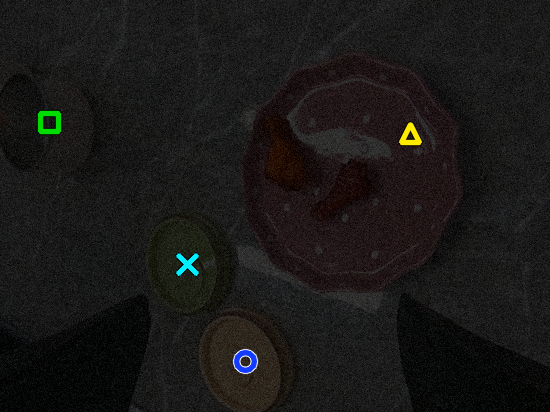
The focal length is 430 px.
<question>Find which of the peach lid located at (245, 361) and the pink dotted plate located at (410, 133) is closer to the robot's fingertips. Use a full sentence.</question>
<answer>Of the peach lid located at (245, 361) and the pink dotted plate located at (410, 133), the manipulator's fingertips sit nearer to the pink dotted plate.</answer>
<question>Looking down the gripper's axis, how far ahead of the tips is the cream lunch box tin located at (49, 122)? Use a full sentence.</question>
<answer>Ignoring sideways offset, the cream lunch box tin located at (49, 122) is ahead of the fingertips along the tool axis by 333 mm.</answer>
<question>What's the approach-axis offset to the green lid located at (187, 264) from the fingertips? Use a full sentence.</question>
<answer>Only counting the approach direction, the green lid located at (187, 264) is forward of the fingertip plane by 208 mm.</answer>
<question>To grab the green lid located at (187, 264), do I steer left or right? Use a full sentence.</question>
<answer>Relative to the gripper, the green lid located at (187, 264) is on the left.</answer>
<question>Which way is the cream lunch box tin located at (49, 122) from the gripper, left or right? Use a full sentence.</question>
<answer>To grasp the cream lunch box tin located at (49, 122), the jaws have to slide left.</answer>
